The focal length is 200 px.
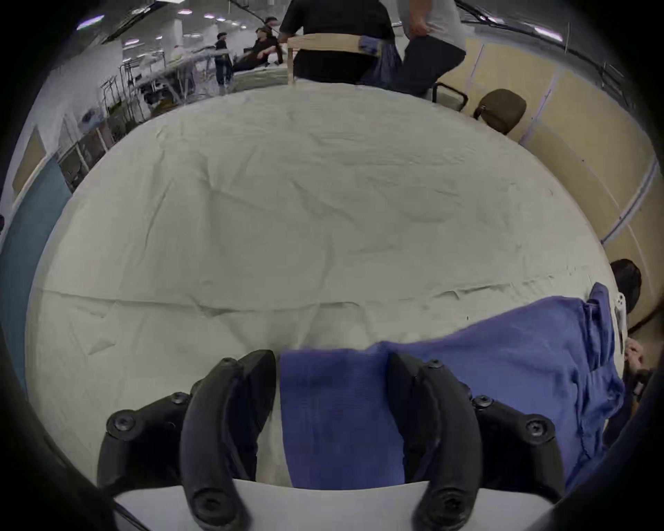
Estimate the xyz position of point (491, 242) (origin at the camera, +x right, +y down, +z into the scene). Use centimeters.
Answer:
(15.6, -2.4, 15.1)

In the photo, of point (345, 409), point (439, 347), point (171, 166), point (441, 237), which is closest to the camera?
point (345, 409)

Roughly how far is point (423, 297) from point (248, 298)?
10.8 centimetres

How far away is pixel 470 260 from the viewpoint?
0.136 metres

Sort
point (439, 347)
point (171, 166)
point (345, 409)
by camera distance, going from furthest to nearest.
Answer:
point (171, 166) > point (439, 347) > point (345, 409)

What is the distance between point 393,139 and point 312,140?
0.117 m

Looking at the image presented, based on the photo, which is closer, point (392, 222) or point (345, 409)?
point (345, 409)

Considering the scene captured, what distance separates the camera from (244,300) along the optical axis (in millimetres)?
107

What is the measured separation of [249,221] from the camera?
13.6cm

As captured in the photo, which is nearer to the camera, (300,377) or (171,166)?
(300,377)

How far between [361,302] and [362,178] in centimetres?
12.0

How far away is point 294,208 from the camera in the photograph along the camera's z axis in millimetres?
144

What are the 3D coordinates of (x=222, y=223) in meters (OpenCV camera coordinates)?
(-0.083, -0.033, 0.133)

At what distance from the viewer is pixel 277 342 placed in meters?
0.098

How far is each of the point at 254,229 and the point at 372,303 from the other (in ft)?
0.310

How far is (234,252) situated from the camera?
12.2 cm

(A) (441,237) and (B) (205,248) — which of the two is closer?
(B) (205,248)

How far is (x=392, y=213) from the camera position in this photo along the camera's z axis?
151mm

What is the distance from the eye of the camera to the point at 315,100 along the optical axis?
31.8cm

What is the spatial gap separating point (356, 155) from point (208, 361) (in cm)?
22.5

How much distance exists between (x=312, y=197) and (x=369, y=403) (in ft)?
0.512

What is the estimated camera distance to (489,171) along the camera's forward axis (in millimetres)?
240

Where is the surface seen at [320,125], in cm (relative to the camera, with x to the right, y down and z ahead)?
(-1.7, -20.2, 23.5)
